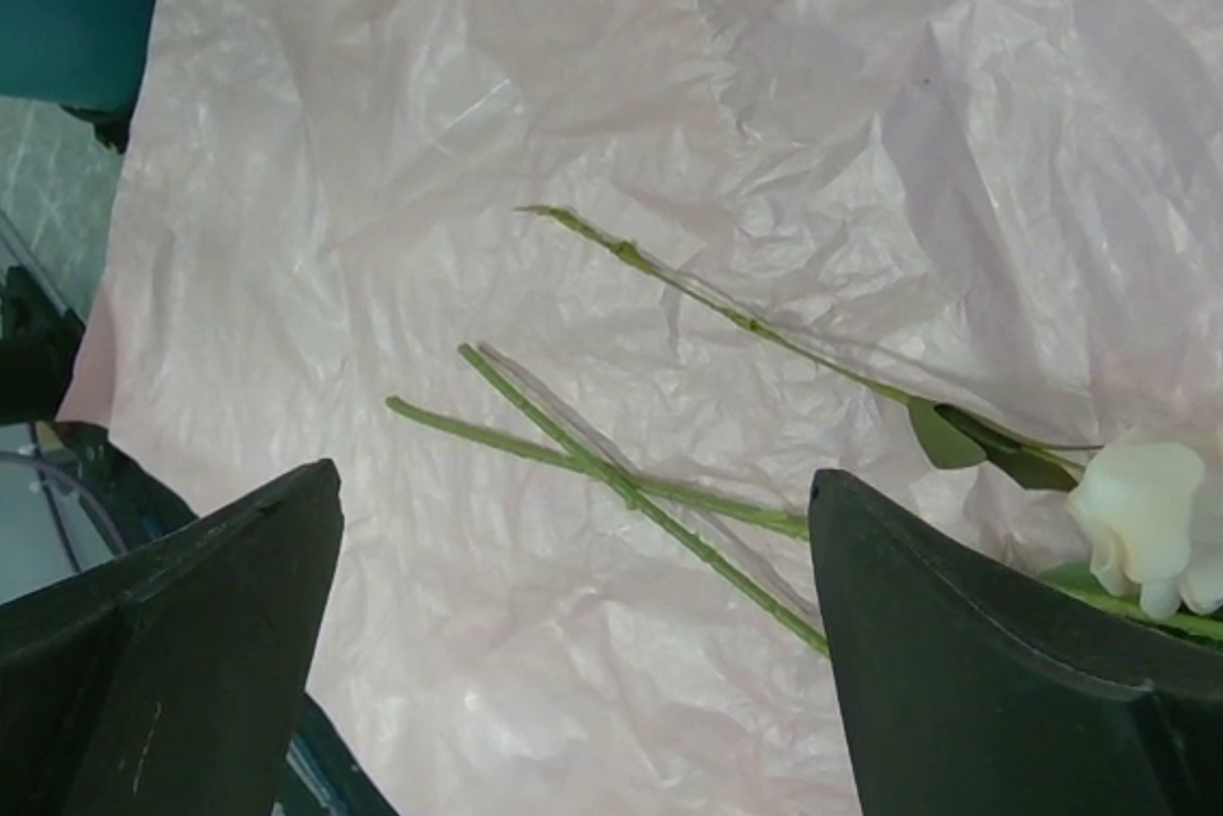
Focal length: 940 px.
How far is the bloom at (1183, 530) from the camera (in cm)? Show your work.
Actual size ≈ 4.0 cm
Edges: (1175, 434), (1190, 608)
Size in the image = √((1190 - 1175)² + (608 - 434)²) = 175 px
Distance from the camera = focal length × actual size / size in the image = 940 × 4.0 / 175 = 21.5 cm
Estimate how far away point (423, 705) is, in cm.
44.8
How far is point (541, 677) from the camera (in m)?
0.397
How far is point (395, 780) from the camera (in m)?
0.463
